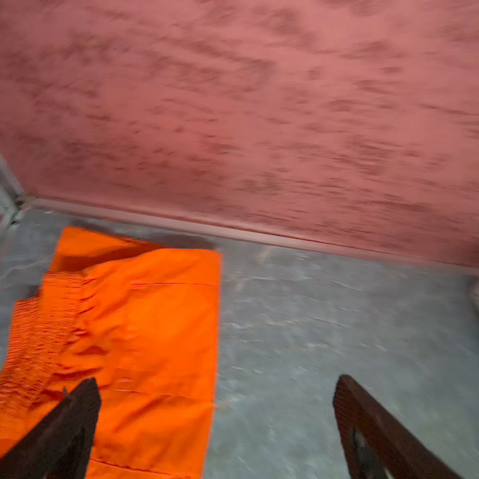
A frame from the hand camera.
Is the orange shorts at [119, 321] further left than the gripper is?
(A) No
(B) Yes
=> B
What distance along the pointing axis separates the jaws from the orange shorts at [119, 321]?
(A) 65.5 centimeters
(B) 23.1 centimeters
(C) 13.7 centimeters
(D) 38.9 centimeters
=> B
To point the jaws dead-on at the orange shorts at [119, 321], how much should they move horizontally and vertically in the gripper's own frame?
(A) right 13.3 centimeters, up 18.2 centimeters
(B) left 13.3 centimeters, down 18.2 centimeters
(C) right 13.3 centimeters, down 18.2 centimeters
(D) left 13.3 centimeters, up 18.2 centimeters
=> B
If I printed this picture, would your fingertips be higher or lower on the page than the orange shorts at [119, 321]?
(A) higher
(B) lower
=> B
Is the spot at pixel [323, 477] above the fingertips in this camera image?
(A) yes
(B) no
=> B
